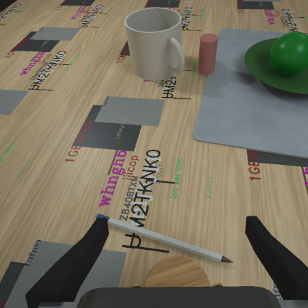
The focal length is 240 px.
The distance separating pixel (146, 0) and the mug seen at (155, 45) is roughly 0.372 m.
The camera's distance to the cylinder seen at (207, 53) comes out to 0.373 m.
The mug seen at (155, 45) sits 0.362 m from the camera.
